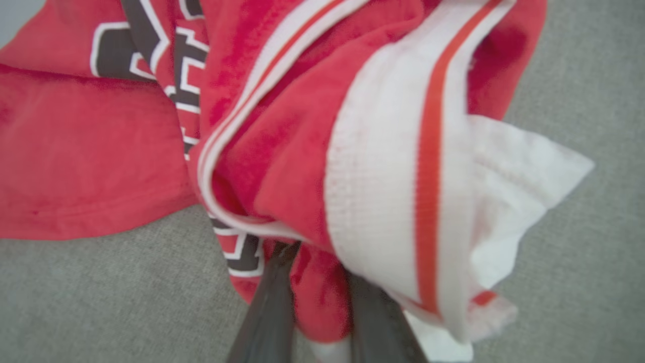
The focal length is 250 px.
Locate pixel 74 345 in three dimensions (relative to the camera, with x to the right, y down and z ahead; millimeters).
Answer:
(-131, 91, 123)

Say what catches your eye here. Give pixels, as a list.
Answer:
- garment [302, 150]

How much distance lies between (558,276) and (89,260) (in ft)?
0.764

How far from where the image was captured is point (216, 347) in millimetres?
114

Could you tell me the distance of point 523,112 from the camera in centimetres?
11.5

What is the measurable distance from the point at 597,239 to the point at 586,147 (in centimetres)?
4.3

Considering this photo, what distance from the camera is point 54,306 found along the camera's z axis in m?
0.127

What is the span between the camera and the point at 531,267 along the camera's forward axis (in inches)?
4.26

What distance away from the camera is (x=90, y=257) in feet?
0.421

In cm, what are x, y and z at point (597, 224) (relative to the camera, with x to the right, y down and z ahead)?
(12.9, 2.4, 10.9)

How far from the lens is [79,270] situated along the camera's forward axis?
128 millimetres

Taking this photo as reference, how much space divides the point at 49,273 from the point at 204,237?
0.099 metres

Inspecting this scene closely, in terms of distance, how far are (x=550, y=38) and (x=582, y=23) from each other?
0.021 metres

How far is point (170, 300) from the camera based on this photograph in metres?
0.119

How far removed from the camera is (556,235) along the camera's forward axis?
10.9 cm
